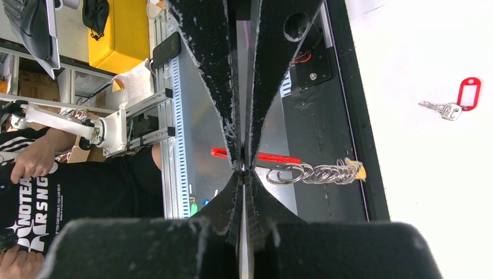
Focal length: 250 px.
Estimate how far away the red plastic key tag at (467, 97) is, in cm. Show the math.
Actual size ≈ 4.9 cm
Endpoints: (465, 110), (472, 77)
Apparent size = √((472 − 465)² + (110 − 77)²) = 34 px
Distance = focal length × actual size / apparent size = 250 × 4.9 / 34 = 36.0 cm
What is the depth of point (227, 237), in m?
0.041
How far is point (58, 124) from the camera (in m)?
0.791
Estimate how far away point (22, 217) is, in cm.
81.5
